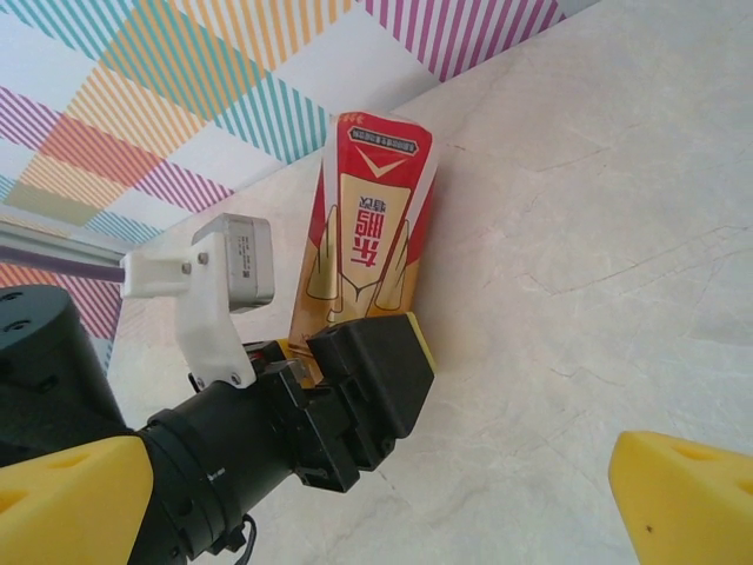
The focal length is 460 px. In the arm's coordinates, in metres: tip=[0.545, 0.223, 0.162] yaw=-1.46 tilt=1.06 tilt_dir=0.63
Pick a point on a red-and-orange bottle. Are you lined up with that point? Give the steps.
Red-and-orange bottle: at (365, 224)
Where the gripper would land if lowered straight down: (609, 465)
Error right in the picture ≈ -0.081 m
Error up in the picture ≈ 0.121 m
Picture right, in the arm's axes = (cos(yaw), sin(yaw)) = (cos(-1.46), sin(-1.46)) = (0.111, -0.994)
Picture up, in the arm's axes = (-sin(yaw), cos(yaw)) = (0.994, 0.111)
Move = error right · picture right + error up · picture up = -0.081 · (0.111, -0.994) + 0.121 · (0.994, 0.111) = (0.111, 0.094) m
Goal = tip + move = (0.545, 0.223) + (0.111, 0.094) = (0.656, 0.317) m
Length of the move = √(0.111² + 0.094²) = 0.145 m
Lined up (within 0.02 m)? 0.145 ≥ 0.02, so no
